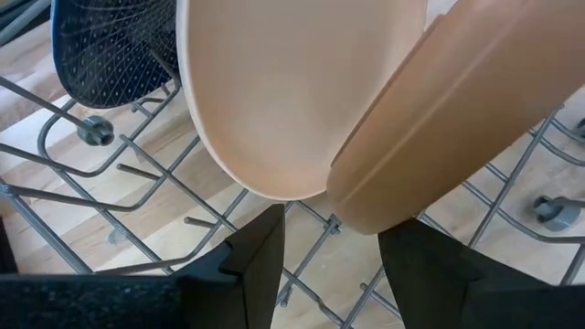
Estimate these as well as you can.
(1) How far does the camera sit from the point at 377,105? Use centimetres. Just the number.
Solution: 6.9
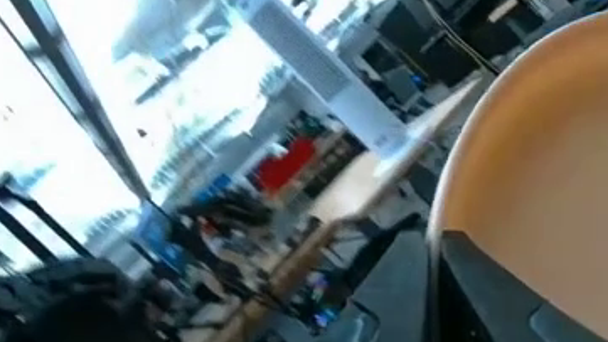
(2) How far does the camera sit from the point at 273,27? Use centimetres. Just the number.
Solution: 216.9
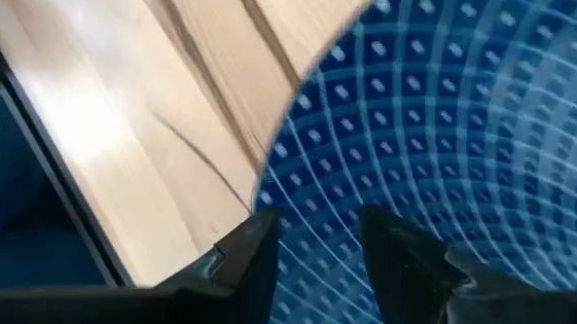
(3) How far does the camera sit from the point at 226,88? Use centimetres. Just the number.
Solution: 13.7
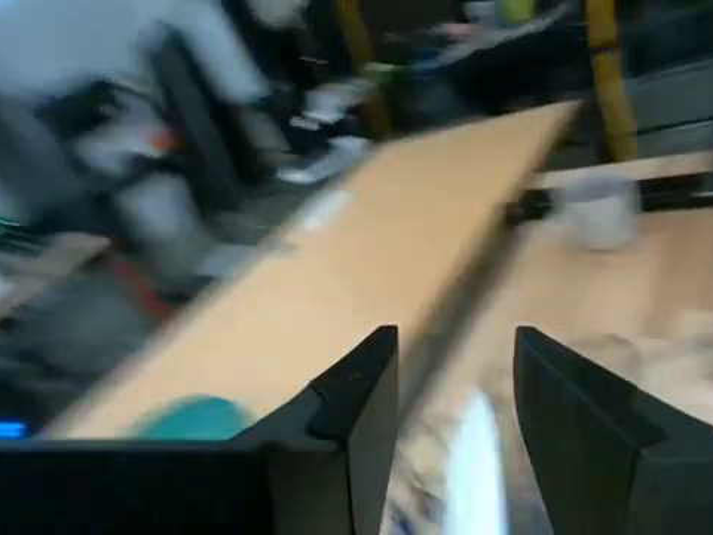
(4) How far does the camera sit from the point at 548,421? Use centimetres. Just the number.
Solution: 8.2
